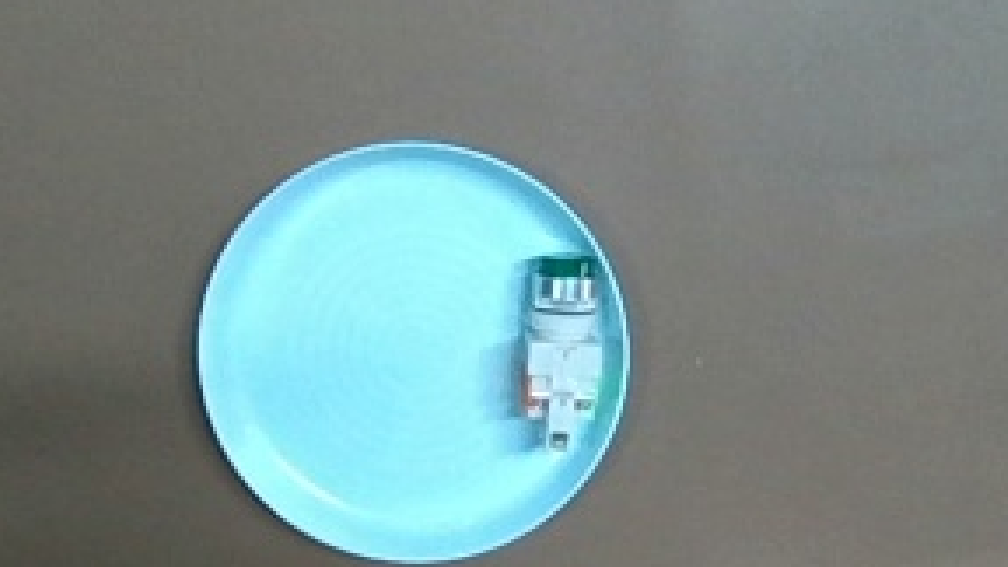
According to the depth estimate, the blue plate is 59.8 cm from the camera.
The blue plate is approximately 18.8 cm in width.
